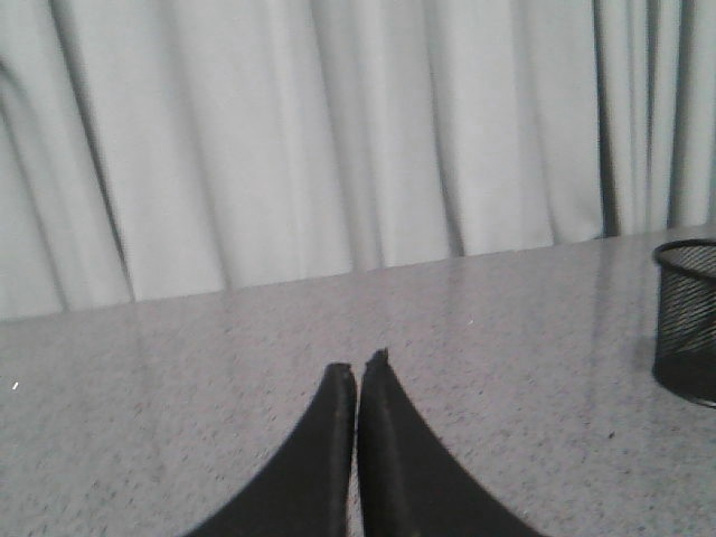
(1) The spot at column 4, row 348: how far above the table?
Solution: 0.000 m.
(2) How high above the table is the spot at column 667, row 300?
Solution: 0.065 m.
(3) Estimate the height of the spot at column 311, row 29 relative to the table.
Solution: 0.284 m.
